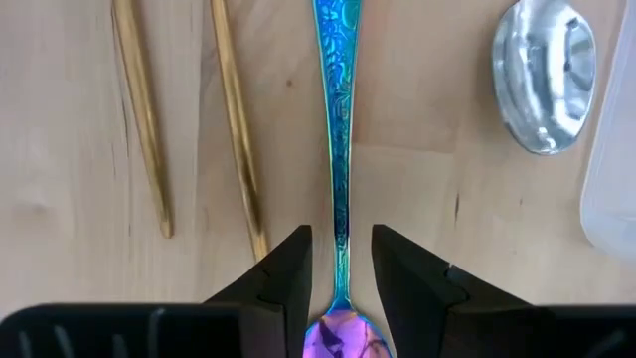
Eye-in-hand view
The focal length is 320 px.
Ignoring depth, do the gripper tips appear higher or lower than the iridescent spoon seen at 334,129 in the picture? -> lower
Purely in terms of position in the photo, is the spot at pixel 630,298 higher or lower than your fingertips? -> lower
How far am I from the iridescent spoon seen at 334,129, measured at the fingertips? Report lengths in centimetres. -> approximately 3.6cm
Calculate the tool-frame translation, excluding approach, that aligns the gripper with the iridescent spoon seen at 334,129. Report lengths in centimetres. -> left 0.5cm; up 3.4cm
